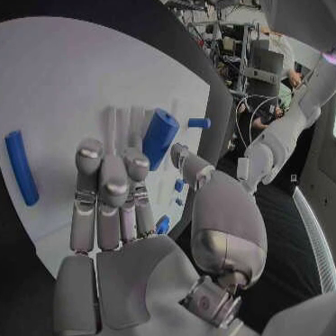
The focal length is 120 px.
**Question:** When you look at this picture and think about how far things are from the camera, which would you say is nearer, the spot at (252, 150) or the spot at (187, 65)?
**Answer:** The spot at (187, 65)

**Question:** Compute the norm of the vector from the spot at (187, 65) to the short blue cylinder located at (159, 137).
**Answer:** Approximately 132 millimeters

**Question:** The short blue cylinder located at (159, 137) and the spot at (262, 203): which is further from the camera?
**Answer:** The spot at (262, 203)

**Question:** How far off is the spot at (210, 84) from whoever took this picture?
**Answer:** Approximately 283 millimeters

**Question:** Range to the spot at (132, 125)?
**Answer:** Approximately 142 millimeters

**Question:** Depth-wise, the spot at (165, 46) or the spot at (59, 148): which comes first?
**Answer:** The spot at (59, 148)

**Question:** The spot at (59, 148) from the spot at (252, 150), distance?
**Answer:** Approximately 449 millimeters

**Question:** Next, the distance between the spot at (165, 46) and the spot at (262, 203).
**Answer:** Approximately 2283 millimeters

